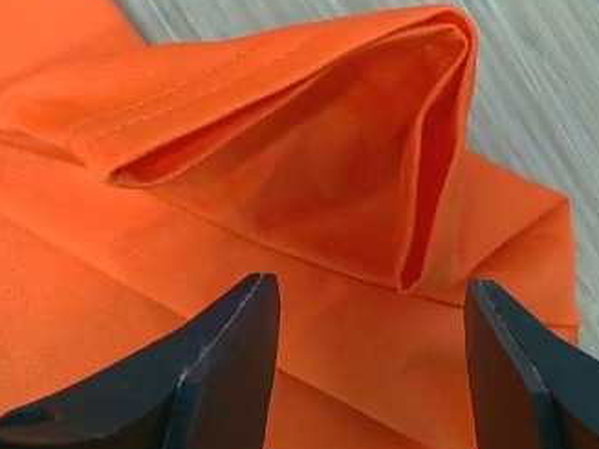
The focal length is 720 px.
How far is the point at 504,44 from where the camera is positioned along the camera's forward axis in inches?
9.00

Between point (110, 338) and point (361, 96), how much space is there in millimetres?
94

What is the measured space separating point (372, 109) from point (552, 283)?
81 millimetres

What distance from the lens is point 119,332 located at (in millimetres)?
199

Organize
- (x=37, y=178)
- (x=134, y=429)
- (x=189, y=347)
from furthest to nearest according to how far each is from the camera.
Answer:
(x=37, y=178), (x=189, y=347), (x=134, y=429)

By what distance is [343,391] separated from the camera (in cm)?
20.1

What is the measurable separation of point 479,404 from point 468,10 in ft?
0.472

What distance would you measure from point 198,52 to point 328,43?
0.097ft

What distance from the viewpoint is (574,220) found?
229 mm

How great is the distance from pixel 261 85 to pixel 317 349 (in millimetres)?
82

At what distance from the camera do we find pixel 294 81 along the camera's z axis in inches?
5.90

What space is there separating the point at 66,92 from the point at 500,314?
0.107 metres

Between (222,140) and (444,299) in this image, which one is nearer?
(222,140)

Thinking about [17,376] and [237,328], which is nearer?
[237,328]

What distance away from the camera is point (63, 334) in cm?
19.6

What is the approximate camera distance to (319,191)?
0.202 meters

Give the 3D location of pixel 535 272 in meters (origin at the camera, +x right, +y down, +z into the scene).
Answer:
(0.074, 0.015, 0.218)

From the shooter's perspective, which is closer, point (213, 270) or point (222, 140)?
point (222, 140)

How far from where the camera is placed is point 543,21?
9.13 inches

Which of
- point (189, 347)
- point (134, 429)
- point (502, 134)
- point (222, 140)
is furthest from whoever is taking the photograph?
point (502, 134)

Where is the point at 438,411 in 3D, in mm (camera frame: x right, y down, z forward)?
(40, 53, 202)

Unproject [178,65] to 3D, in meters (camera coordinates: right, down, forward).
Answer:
(-0.026, -0.035, 0.160)

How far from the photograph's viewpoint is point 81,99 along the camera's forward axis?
6.48 inches
